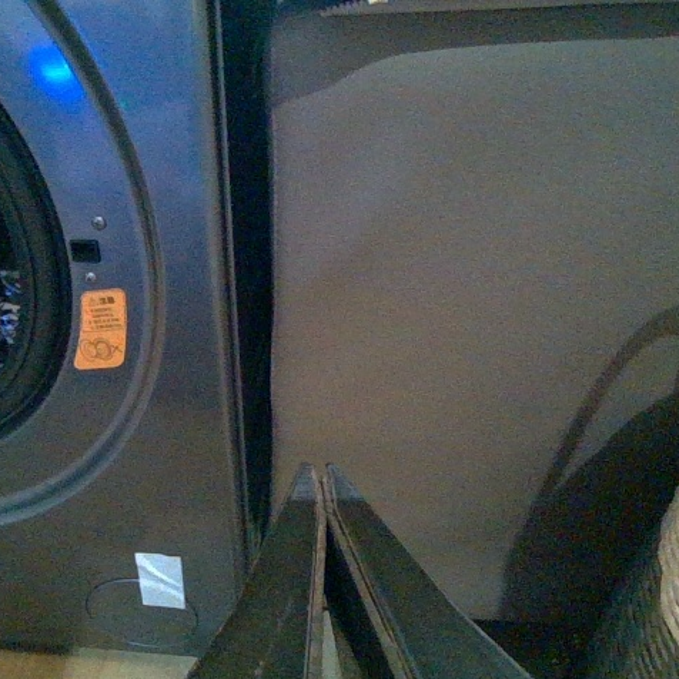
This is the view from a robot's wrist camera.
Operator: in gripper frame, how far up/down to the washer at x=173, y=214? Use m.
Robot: It's 0.026 metres down in the gripper's frame.
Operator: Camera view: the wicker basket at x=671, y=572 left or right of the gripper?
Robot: The wicker basket at x=671, y=572? right.
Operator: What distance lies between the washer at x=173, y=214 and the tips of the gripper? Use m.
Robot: 0.249 metres.
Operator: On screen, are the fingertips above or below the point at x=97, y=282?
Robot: The fingertips appear below the point at x=97, y=282 in the image.
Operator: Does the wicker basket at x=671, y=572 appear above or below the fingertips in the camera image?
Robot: In the camera image, the wicker basket at x=671, y=572 is below the fingertips.
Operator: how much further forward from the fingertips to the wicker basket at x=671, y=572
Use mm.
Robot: 140 millimetres along the approach axis.
